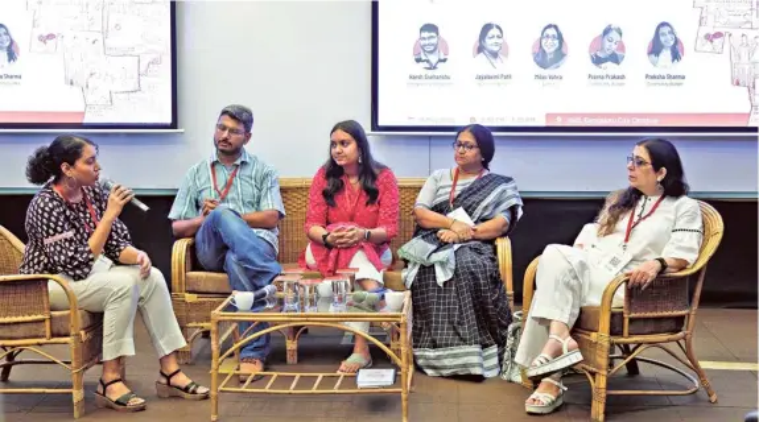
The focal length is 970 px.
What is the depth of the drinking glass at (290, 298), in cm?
405.5
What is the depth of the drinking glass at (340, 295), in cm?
408.6
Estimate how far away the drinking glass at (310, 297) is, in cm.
405.1
